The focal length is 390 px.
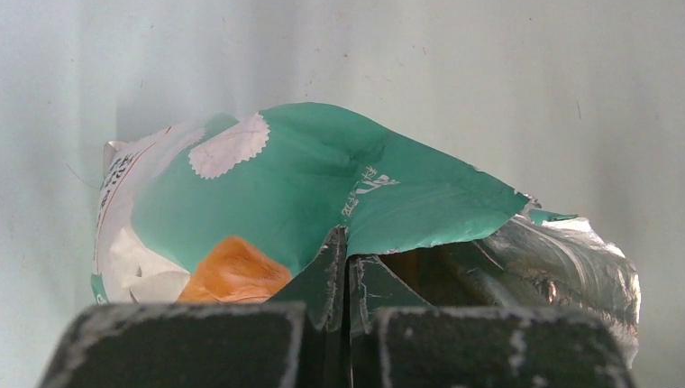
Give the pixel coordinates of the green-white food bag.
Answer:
(311, 180)

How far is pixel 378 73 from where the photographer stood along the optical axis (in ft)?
1.555

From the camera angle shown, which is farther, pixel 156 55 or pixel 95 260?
pixel 156 55

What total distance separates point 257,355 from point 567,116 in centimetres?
59.7

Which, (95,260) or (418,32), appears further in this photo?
(418,32)

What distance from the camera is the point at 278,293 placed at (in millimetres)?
86

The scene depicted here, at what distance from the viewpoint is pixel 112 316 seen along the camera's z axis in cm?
3.5

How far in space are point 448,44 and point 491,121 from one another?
0.115 m

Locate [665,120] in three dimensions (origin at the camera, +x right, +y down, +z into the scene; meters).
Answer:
(0.484, -0.110, 0.560)

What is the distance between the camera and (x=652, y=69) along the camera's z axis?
1.863 ft

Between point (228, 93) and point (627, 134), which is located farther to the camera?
point (627, 134)

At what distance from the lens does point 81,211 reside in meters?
0.387

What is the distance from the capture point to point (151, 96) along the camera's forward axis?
417mm

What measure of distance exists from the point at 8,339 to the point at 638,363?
0.711 m

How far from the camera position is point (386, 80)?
47.5cm

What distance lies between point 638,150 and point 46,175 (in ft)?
2.414

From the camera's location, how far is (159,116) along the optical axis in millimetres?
415

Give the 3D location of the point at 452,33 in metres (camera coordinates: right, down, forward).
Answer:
(0.146, -0.211, 0.504)
